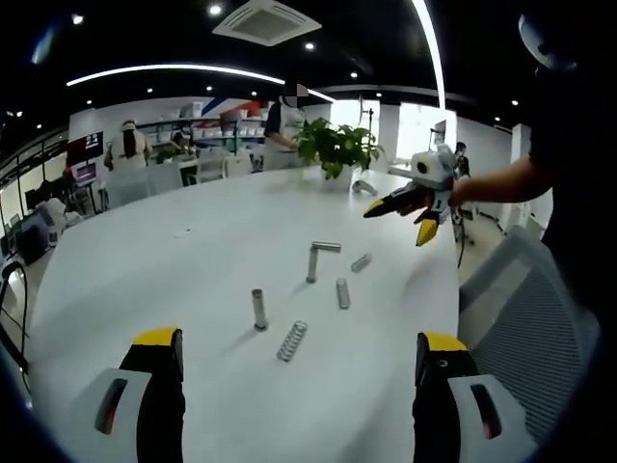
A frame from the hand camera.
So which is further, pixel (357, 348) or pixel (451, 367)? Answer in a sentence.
Ranking pixel (357, 348) and pixel (451, 367) by depth, the farther comes out as pixel (357, 348).
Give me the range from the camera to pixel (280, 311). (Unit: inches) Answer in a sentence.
The distance from the camera to pixel (280, 311) is 9.9 inches.
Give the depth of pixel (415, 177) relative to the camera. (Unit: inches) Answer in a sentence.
By my estimate, pixel (415, 177) is 13.1 inches from the camera.
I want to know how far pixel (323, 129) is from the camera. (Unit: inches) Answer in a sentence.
Pixel (323, 129) sits 30.3 inches from the camera.
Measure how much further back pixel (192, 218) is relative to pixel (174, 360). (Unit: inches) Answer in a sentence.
In this image, pixel (192, 218) is behind pixel (174, 360) by roughly 18.2 inches.
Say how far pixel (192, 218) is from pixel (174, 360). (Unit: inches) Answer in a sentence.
The vector from pixel (192, 218) to pixel (174, 360) has a length of 21.6 inches.
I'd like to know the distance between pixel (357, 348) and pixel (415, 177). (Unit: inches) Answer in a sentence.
The straight-line distance between pixel (357, 348) and pixel (415, 177) is 12.3 inches.
